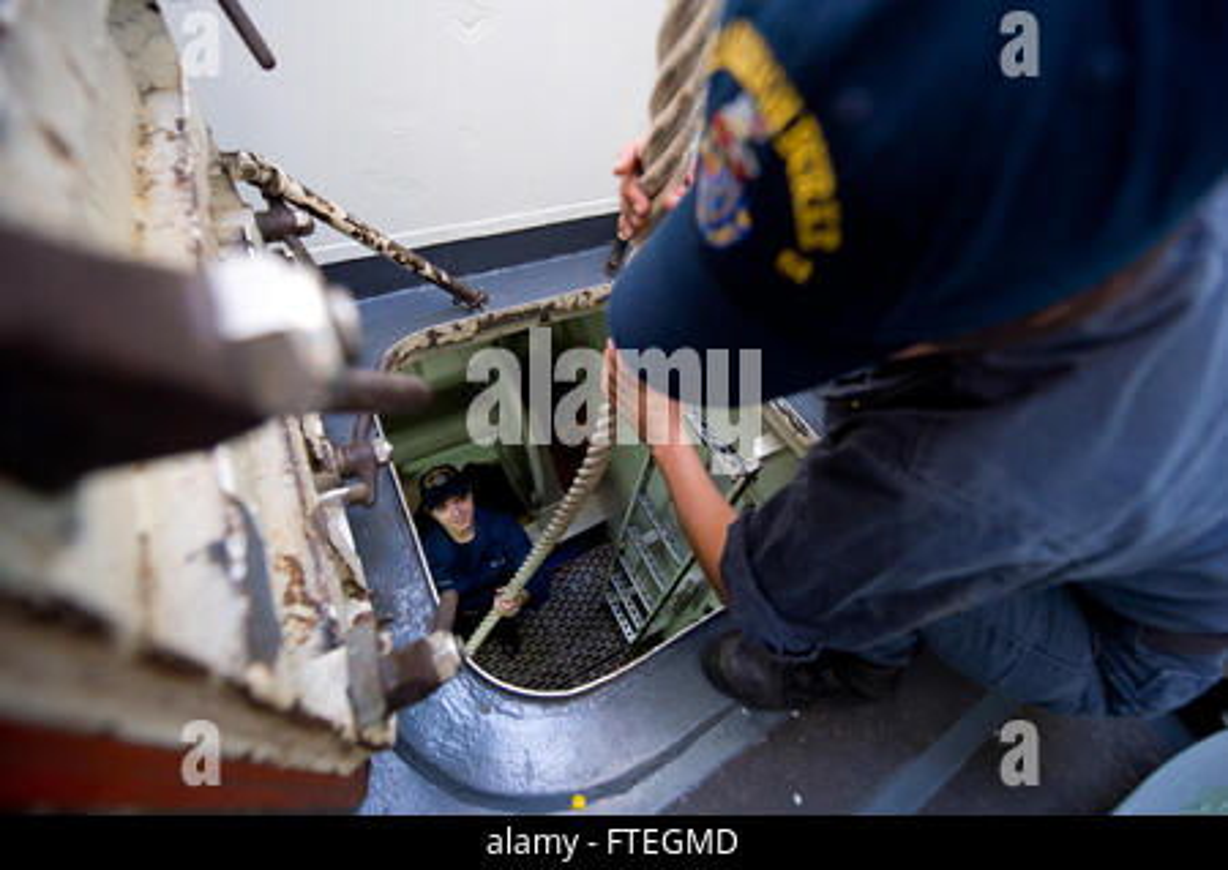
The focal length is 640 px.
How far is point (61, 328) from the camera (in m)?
0.447
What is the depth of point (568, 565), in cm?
216.4
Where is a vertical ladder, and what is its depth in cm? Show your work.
Pixel: (659, 544)
Edges: (618, 623), (716, 437)
Apparent size = √((716 − 618)² + (623 − 437)²) = 210 px
Actual size ≈ 62.7 cm
Depth = focal length × actual size / apparent size = 640 × 62.7 / 210 = 191.1 cm
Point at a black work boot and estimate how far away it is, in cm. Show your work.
Pixel: (792, 677)
Edges: (705, 666), (896, 683)
Apparent size = √((896 − 705)² + (683 − 666)²) = 192 px
Actual size ≈ 30.6 cm
Depth = focal length × actual size / apparent size = 640 × 30.6 / 192 = 102.0 cm
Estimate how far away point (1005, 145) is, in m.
0.567
